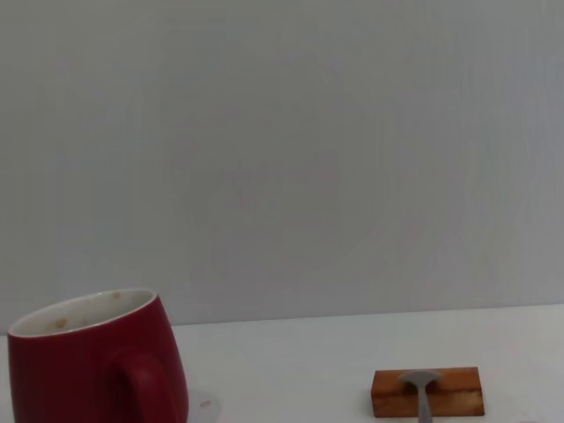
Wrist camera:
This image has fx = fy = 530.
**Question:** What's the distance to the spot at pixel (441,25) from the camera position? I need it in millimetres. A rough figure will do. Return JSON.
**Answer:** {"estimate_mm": 427}

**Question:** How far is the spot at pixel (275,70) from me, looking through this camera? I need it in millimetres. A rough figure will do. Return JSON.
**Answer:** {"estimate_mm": 452}

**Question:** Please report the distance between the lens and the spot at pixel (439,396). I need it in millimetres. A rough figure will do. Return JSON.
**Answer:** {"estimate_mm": 311}

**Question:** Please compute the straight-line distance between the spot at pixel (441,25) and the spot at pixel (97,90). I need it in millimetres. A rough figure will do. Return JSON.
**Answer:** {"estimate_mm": 297}

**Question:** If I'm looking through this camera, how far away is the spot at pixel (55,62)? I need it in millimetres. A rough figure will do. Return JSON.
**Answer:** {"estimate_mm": 475}

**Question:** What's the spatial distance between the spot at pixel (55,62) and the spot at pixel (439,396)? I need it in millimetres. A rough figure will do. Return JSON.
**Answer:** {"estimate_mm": 411}

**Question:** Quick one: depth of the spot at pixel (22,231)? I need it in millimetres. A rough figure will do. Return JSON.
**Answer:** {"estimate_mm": 514}

